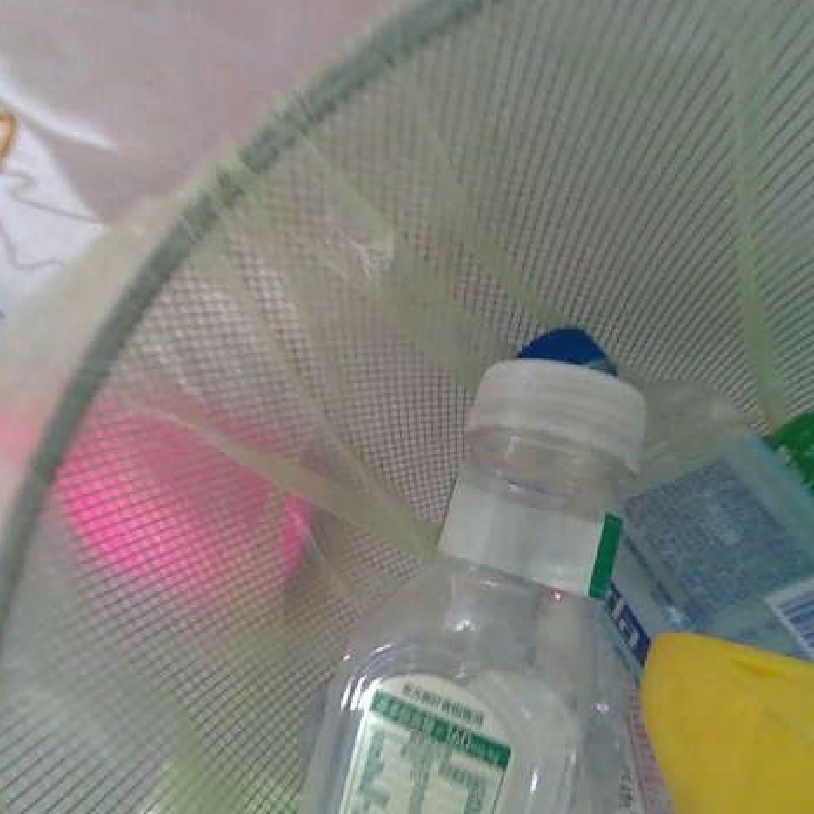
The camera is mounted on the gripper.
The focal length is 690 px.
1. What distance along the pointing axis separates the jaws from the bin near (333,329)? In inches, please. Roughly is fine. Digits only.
5
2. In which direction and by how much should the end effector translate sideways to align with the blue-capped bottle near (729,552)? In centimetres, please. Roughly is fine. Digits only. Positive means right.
10
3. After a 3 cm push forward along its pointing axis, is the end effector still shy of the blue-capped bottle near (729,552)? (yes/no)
Yes
